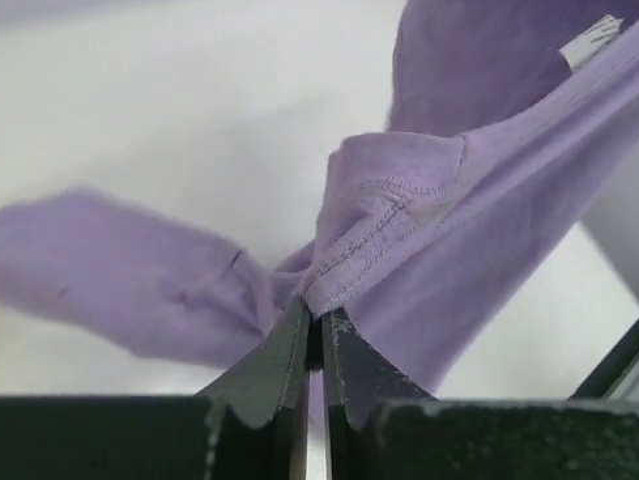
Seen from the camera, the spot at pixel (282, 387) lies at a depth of 8.1 centimeters.
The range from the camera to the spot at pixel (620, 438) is 3.1 centimeters.
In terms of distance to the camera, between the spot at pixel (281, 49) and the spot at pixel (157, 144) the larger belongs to the spot at pixel (281, 49).
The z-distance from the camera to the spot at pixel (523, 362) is 62.4 centimeters.
